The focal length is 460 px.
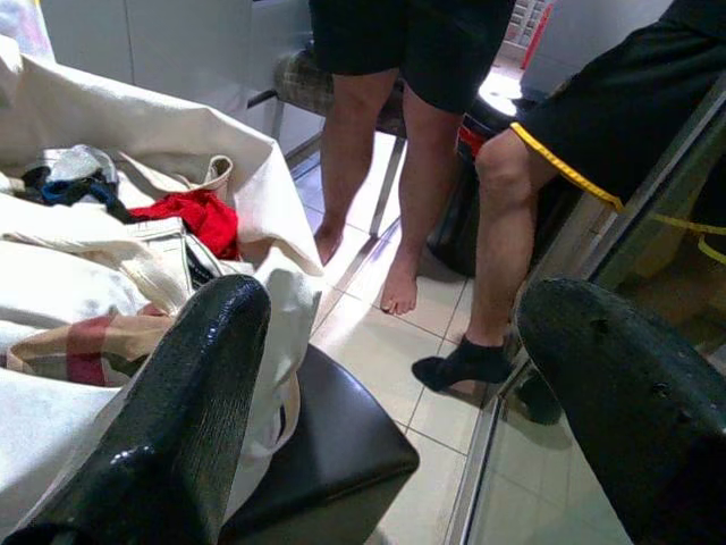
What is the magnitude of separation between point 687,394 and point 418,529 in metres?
0.89

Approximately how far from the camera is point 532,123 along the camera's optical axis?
0.70 metres

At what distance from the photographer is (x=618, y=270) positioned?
0.73m

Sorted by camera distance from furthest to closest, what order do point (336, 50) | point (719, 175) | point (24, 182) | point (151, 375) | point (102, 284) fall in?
point (336, 50) > point (719, 175) > point (24, 182) > point (102, 284) > point (151, 375)

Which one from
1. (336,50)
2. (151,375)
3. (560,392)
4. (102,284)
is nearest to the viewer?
(151,375)

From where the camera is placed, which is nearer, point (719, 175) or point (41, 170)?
point (41, 170)

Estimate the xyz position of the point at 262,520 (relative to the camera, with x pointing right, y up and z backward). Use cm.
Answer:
(-10.3, -25.9, -47.4)

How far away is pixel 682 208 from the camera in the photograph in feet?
2.17

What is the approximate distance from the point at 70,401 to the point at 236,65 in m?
0.96

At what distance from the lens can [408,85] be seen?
87.5 cm

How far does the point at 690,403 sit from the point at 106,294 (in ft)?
0.99

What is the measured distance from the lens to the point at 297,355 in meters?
0.34

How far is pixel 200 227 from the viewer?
42.3 centimetres

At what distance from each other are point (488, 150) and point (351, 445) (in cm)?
50.6

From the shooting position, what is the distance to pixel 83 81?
421 millimetres

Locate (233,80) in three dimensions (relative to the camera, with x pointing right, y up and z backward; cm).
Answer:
(-28.8, 42.3, -102.2)

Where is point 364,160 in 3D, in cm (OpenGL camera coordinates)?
(0.6, 25.4, -107.5)

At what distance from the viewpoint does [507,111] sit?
1.02 m

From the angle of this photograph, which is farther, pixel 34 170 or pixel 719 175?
pixel 719 175

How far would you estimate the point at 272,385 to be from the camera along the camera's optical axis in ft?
1.07

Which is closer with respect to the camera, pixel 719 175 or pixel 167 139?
pixel 167 139

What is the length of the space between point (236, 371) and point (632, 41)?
2.442ft

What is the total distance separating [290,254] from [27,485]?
0.660ft
